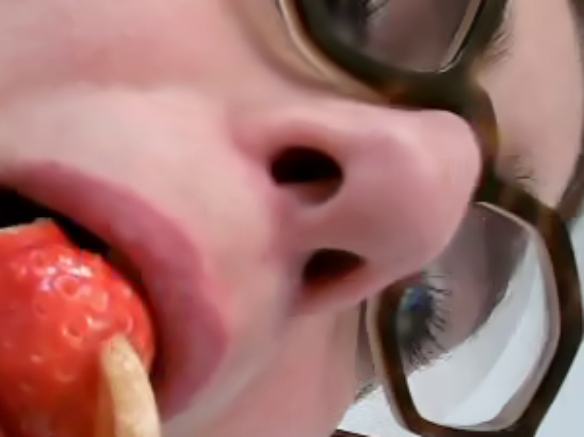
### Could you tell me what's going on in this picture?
A close-up, sideways view shows a person in dark-framed glasses with a strawberry at their open mouth and a pale, tan-coloured utensil tip or stick against the fruit.

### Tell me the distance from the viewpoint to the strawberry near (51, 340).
~174 mm

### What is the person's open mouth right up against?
A strawberry

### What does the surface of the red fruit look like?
Shiny and dotted with small seed dimples

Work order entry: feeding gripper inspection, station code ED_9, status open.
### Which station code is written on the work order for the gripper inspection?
The station code is ED_9.

